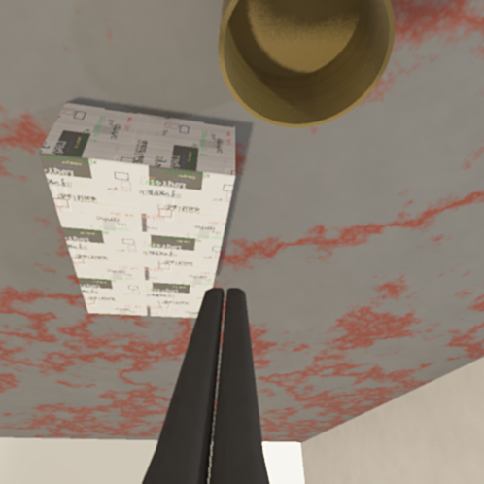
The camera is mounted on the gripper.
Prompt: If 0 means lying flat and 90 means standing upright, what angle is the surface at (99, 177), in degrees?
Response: 0

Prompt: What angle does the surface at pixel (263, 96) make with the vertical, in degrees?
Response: 1

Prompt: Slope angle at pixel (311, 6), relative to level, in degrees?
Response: 0

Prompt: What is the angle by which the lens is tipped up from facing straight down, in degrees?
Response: 53

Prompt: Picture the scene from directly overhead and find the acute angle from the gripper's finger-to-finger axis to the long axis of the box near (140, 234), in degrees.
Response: 79

